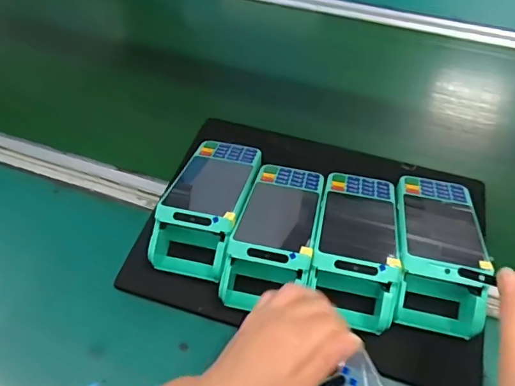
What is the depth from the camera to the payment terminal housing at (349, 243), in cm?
43.8
